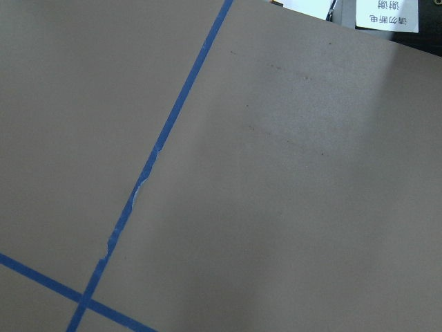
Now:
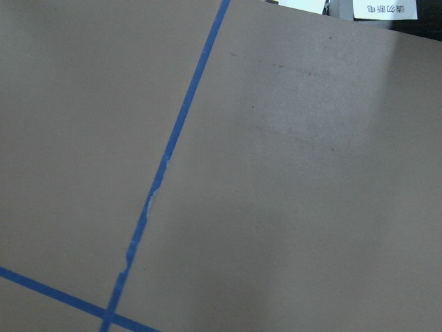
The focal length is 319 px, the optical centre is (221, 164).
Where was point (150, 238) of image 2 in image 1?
[134, 228]
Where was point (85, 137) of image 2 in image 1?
[78, 122]
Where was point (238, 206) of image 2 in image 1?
[224, 203]
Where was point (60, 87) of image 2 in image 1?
[58, 70]
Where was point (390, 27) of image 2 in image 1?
[391, 38]
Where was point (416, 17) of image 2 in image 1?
[417, 30]
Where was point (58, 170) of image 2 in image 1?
[48, 152]
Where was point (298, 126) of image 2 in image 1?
[290, 128]
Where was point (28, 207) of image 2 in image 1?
[15, 186]
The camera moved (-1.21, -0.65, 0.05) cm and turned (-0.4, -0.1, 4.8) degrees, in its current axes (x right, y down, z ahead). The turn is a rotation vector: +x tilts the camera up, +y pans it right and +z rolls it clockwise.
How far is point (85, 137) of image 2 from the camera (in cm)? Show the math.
Match in image 1: (78, 122)
Lens distortion: small
With the camera's turn undone = (78, 122) rotated by (0.4, 0.1, -4.8) degrees = (75, 132)
Shift in x = 75 - 85 = -10 px
Pixels from centre = 75 - 221 = -146 px
Depth = (focal length * move right - pixels from centre * move ahead) / shift = (319 * (-1.21) - (-146) * 0.05) / (-10) = (-385.99 - (-7.3)) / (-10) = -378.69 / (-10) = 37.9 cm
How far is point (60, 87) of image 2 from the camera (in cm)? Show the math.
Match in image 1: (58, 70)
Lens distortion: small
With the camera's turn undone = (58, 70) rotated by (0.4, 0.1, -4.8) degrees = (51, 82)
Shift in x = 51 - 60 = -9 px, too small to triangulate
Estimated depth: about 39.9 cm
